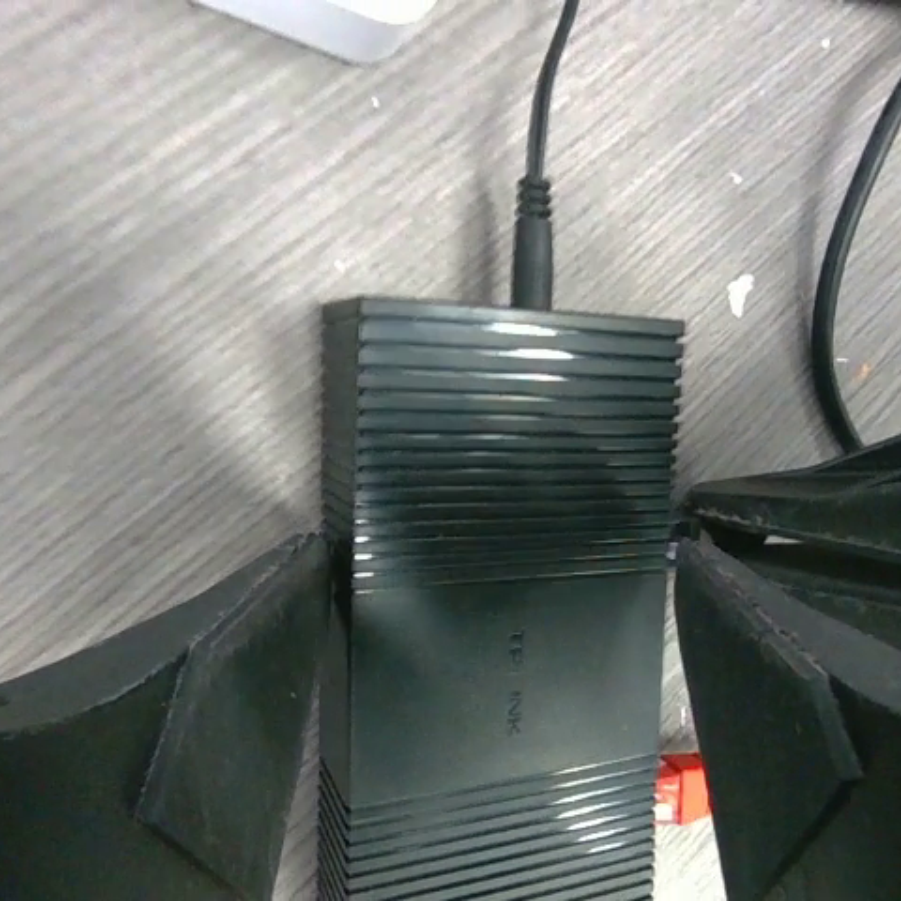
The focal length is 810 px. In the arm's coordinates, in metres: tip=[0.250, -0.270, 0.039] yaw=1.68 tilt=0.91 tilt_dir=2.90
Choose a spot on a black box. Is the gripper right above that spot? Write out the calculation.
Black box: at (500, 408)
Where the gripper would land: (500, 553)
Gap right in the picture ≈ -0.003 m
Gap up in the picture ≈ 0.026 m
Picture right, in the arm's axes = (cos(yaw), sin(yaw)) = (cos(1.68), sin(1.68)) = (-0.109, 0.994)
Picture up, in the arm's axes = (-sin(yaw), cos(yaw)) = (-0.994, -0.109)
Move = gap right · picture right + gap up · picture up = -0.003 · (-0.109, 0.994) + 0.026 · (-0.994, -0.109) = (-0.026, -0.006) m
New position = tip + move = (0.250, -0.270) + (-0.026, -0.006) = (0.224, -0.276) m
Distance to move = √((-0.026)² + (-0.006)²) = 0.027 m
Lined up (within 0.02 m)? 0.027 ≥ 0.02, so no
